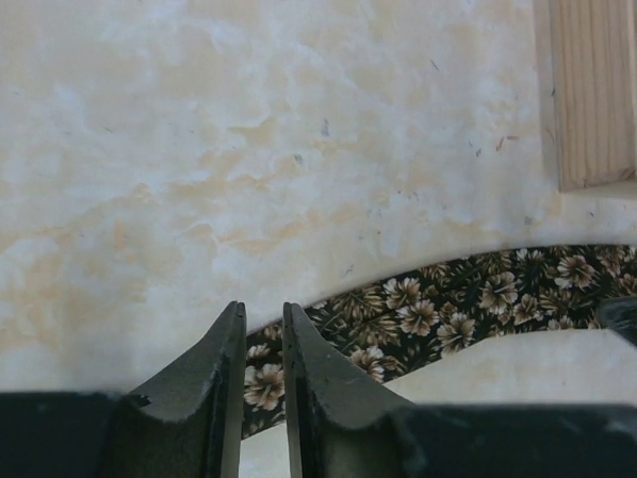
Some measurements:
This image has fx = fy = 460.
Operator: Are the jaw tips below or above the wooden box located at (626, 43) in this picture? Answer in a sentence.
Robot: In the picture, the jaw tips are below the wooden box located at (626, 43).
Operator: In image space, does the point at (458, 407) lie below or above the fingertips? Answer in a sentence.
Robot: In the image, the point at (458, 407) is below the fingertips.
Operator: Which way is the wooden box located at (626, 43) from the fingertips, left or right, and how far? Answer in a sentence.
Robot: Lining my fingers up with the wooden box located at (626, 43) takes a sideways move of 21.7 cm right.
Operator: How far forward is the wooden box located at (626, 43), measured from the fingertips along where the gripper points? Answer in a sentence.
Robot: Measured along the approach axis, the fingertips are short of the wooden box located at (626, 43) by 19.2 cm.
